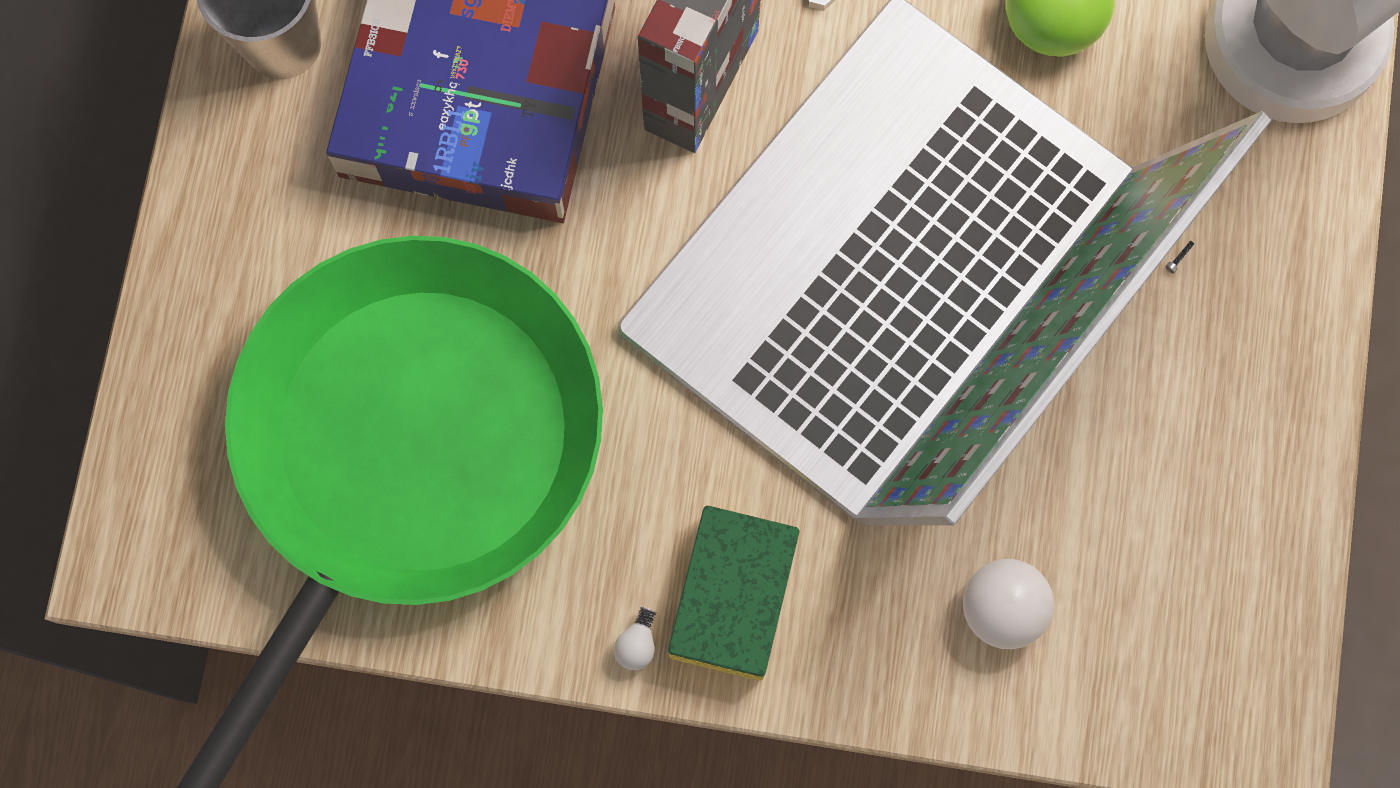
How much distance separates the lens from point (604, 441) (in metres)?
1.327

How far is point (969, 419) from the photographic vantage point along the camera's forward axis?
1.232 m

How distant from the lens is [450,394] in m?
1.330

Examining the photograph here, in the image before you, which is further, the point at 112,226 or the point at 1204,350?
the point at 112,226

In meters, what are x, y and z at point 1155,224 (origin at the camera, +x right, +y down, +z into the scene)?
(0.269, -0.100, 1.192)

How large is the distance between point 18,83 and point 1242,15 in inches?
33.69

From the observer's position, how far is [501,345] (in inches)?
52.63

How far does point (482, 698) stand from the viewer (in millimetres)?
2212

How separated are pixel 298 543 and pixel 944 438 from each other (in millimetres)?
413

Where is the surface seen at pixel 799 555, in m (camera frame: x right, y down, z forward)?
(0.065, 0.105, 1.311)

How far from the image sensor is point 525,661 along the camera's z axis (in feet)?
4.250

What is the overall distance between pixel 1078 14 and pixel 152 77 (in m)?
0.825

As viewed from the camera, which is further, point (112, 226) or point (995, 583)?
point (112, 226)

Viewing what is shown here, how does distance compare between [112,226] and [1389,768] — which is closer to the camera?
[1389,768]

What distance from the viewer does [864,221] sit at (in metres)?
1.347

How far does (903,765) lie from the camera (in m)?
2.198

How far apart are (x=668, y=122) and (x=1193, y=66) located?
0.365m
